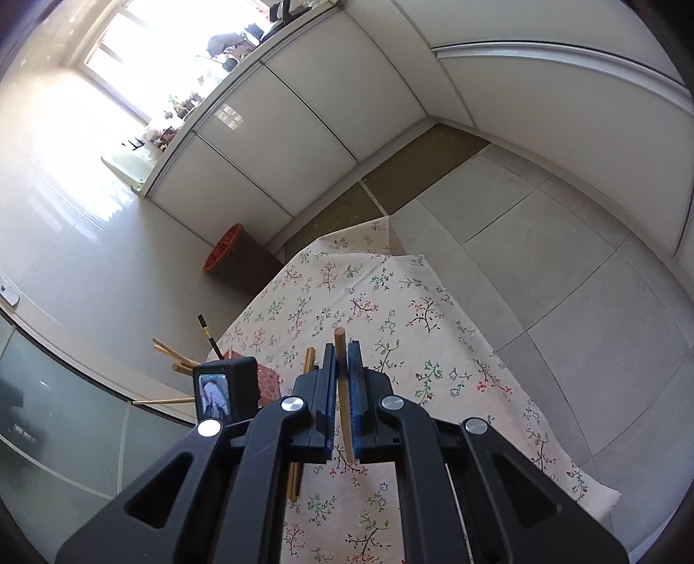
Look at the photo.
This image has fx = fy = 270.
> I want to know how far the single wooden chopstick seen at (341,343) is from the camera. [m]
0.118 meters, roughly.
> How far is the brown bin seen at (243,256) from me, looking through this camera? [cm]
Looks like 102.4 centimeters.
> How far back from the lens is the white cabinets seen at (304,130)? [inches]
The white cabinets seen at (304,130) sits about 37.8 inches away.
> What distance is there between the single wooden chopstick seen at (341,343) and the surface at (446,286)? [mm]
~563 millimeters
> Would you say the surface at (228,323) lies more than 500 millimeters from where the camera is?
Yes.
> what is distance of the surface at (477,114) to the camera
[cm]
Maybe 62.6 centimeters.
